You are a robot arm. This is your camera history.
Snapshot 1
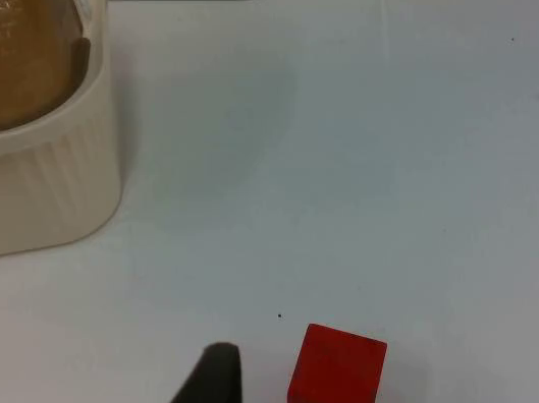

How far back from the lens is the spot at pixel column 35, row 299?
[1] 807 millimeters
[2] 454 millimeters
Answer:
2
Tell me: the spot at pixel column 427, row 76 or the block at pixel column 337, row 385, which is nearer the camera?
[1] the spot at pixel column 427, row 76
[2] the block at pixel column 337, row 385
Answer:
2
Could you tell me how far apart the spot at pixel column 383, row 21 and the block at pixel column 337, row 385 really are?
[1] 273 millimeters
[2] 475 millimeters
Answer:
2
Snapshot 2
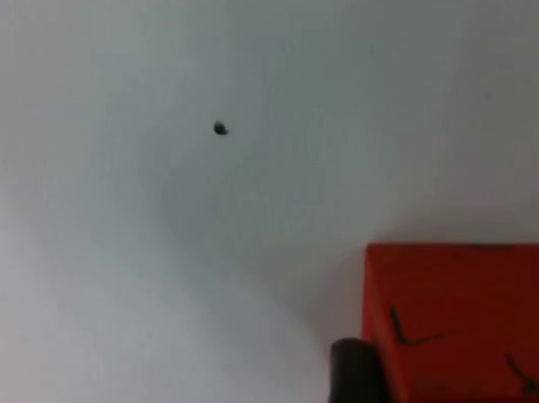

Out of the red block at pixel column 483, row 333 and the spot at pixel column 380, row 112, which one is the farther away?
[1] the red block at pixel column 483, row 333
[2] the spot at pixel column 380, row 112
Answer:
2
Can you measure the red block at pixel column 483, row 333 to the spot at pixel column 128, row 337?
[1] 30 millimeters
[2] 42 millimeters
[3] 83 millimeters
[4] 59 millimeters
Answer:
3
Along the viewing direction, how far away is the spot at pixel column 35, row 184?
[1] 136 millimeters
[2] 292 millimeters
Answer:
1
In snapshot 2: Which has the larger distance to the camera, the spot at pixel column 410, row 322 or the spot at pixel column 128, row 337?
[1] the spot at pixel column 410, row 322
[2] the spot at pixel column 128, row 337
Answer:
2
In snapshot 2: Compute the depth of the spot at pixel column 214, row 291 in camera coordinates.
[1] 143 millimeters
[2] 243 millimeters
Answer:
1
